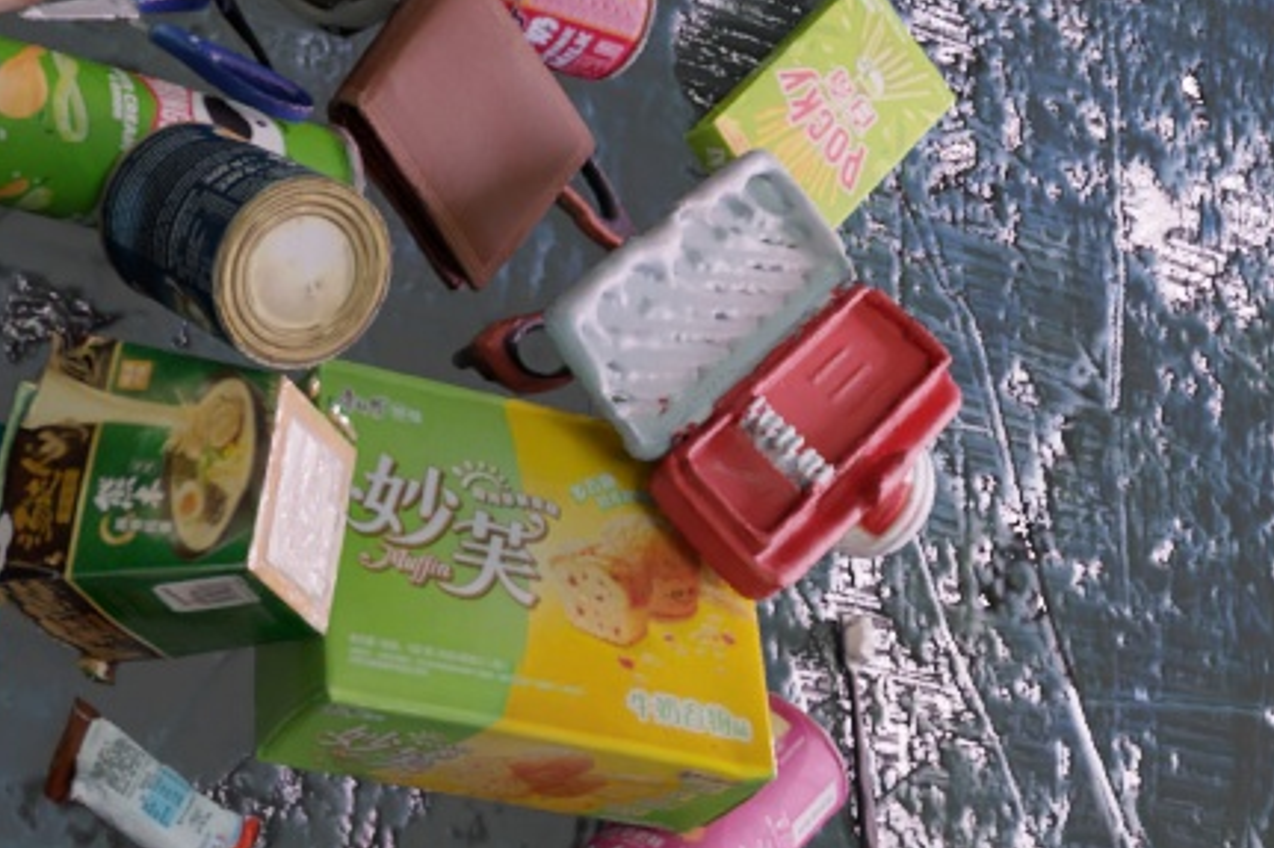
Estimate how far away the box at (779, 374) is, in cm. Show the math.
Endpoints: (648, 229), (896, 545)
Physical size: about 17.6 cm
Size in the image = sqrt((896 - 648)^2 + (545 - 229)^2) = 402 px
Focal length: about 2710 px
Depth = focal length * physical size / size in the image = 2710 * 17.6 / 402 = 118.6 cm
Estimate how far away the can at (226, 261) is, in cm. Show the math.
Endpoints: (121, 162), (373, 320)
Physical size: about 11.4 cm
Size in the image = sqrt((373 - 121)^2 + (320 - 162)^2) = 297 px
Depth = focal length * physical size / size in the image = 2710 * 11.4 / 297 = 104.0 cm
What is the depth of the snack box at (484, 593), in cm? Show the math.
Endpoints: (257, 649), (773, 751)
Physical size: about 21.8 cm
Size in the image = sqrt((773 - 257)^2 + (751 - 649)^2) = 526 px
Depth = focal length * physical size / size in the image = 2710 * 21.8 / 526 = 112.3 cm
